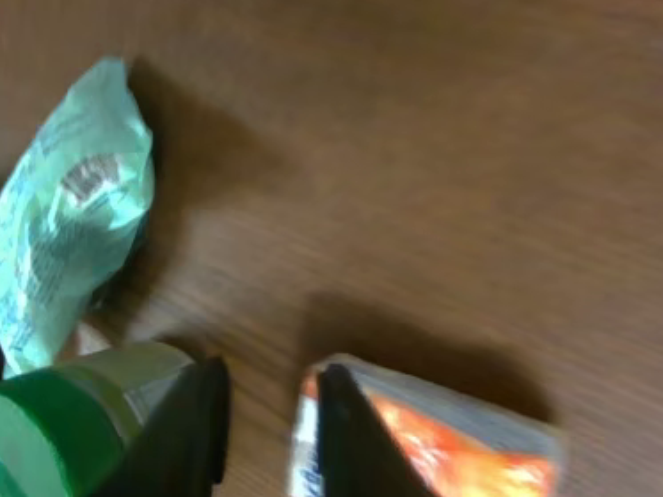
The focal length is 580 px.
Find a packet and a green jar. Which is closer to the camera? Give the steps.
Packet: at (63, 222), depth ~ 22.7 cm
Green jar: at (27, 439), depth ~ 16.4 cm
Depths: 16.4 < 22.7
Closer to the camera: green jar
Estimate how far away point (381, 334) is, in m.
0.21
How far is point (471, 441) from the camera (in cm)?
16.5
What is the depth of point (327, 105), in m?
0.22
